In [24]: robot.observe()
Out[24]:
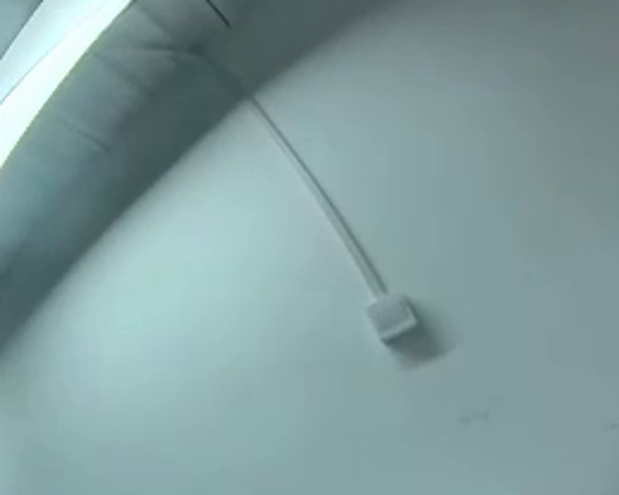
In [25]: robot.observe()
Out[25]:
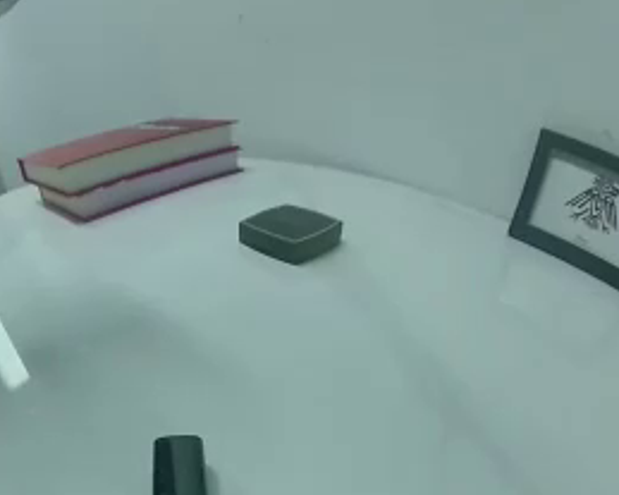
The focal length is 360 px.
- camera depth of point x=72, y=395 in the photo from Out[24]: 112.8cm
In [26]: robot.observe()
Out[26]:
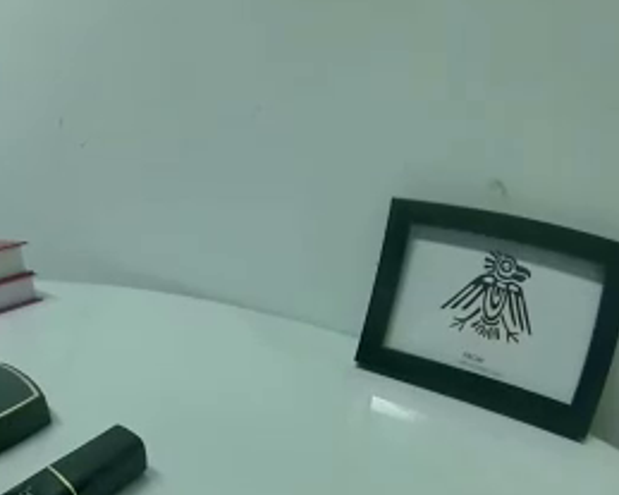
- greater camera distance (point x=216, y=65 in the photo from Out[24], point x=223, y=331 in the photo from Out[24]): point x=216, y=65 in the photo from Out[24]
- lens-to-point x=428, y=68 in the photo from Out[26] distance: 25.9cm
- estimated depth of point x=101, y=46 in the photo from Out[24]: 122.4cm
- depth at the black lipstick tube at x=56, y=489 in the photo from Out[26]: 8.4cm
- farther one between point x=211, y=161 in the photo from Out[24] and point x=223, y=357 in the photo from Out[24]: point x=211, y=161 in the photo from Out[24]
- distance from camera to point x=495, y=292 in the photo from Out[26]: 23.3cm
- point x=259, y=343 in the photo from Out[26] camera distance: 27.0cm
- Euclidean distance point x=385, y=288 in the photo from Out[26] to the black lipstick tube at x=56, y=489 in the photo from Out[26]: 22.4cm
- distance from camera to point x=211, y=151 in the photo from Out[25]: 48.7cm
